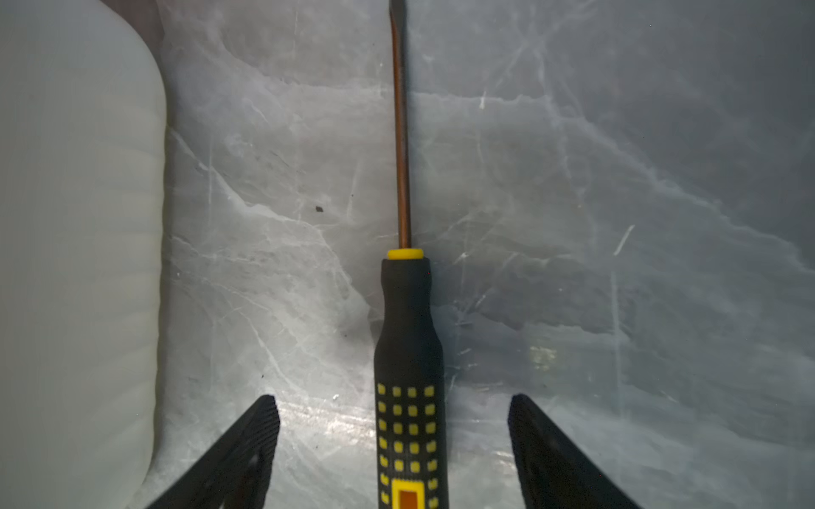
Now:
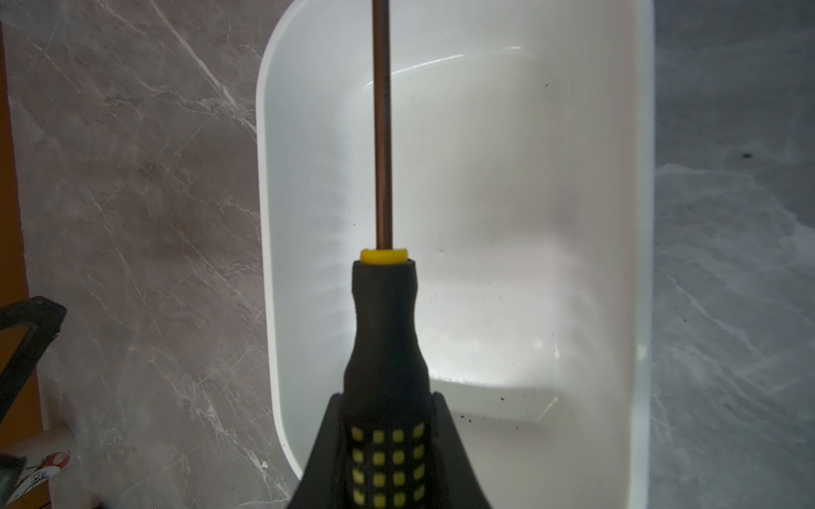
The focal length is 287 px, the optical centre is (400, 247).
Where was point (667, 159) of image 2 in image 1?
[258, 199]
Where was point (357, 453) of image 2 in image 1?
on the gripper
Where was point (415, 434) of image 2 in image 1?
on the gripper
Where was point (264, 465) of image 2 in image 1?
out of view
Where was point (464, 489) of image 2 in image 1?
on the gripper
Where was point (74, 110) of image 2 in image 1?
out of view
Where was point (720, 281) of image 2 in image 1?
[292, 338]
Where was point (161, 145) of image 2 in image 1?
out of view
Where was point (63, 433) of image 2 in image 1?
out of view
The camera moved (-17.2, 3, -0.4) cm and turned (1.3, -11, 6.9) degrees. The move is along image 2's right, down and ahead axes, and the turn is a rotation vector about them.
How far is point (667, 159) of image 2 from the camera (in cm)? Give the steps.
In image 1: (258, 199)
Lens distortion: small
Corrected for the turn = (258, 199) rotated by (-1.3, 11, -6.9) degrees = (318, 222)
Shift in x = 318 − 667 = -349 px
Pixels from centre = 318 − 400 = -82 px
Depth = (focal length × move right − pixels from centre × move ahead) ÷ shift = (287 × (-17.2) − (-82) × (-0.4)) ÷ (-349) = (-4936.4 − 32.8) ÷ (-349) = -4969.2 ÷ (-349) = 14.2 cm
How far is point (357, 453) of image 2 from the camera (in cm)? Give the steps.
In image 1: it moves with the camera, so can't triangulate
Depth ≈ 7.0 cm
